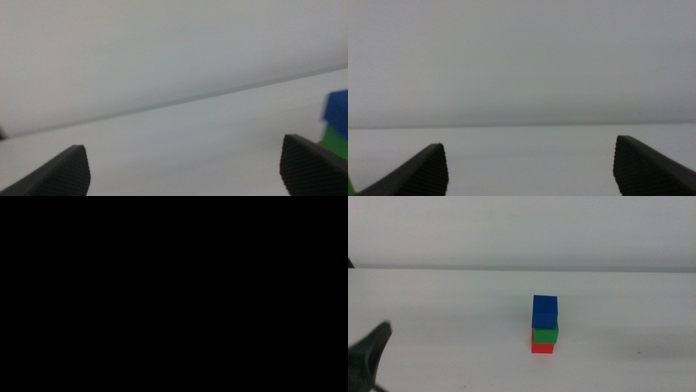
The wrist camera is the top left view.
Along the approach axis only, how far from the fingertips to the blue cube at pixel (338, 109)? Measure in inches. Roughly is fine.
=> 8 inches.
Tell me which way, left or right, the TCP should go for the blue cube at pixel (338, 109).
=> Right.
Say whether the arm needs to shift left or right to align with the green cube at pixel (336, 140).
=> Right.
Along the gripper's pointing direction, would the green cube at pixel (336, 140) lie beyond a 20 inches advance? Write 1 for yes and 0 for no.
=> 0
